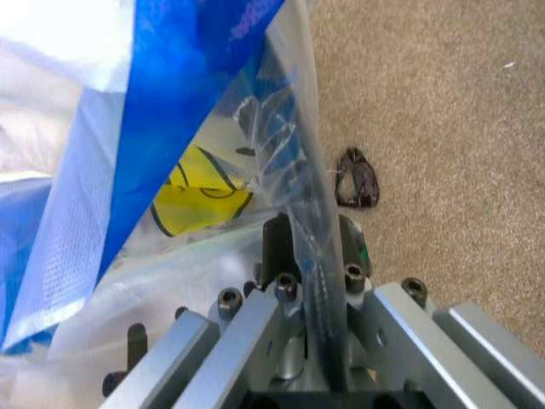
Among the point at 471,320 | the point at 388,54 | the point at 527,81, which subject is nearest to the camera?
the point at 471,320

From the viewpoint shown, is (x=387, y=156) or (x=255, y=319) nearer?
(x=255, y=319)

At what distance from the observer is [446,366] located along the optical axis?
6.1cm

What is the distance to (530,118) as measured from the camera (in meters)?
0.277

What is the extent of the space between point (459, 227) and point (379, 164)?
10.4 centimetres

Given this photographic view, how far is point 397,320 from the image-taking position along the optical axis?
0.074 metres

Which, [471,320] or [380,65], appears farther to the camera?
[380,65]

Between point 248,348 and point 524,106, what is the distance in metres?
0.355

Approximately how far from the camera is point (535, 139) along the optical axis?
27.5 cm

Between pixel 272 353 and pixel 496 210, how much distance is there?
318 mm

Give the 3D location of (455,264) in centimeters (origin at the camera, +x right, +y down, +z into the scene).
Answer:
(21.0, 4.7, 30.9)

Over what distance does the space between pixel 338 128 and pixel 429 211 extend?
0.140m

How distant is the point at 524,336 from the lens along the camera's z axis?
0.268 m

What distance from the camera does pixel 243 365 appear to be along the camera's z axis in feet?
0.217

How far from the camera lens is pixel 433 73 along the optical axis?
32.7 centimetres

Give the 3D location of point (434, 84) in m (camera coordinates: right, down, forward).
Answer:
(0.197, -0.111, 0.325)

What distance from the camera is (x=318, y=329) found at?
0.095 meters

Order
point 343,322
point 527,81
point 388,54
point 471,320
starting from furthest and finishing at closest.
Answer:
point 388,54 → point 527,81 → point 343,322 → point 471,320

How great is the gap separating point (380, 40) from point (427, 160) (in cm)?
13.3

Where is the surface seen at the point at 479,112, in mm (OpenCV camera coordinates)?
(231, -80, 301)

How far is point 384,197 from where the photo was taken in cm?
35.1

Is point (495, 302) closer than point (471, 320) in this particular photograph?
No

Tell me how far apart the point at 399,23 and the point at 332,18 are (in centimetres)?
9.1
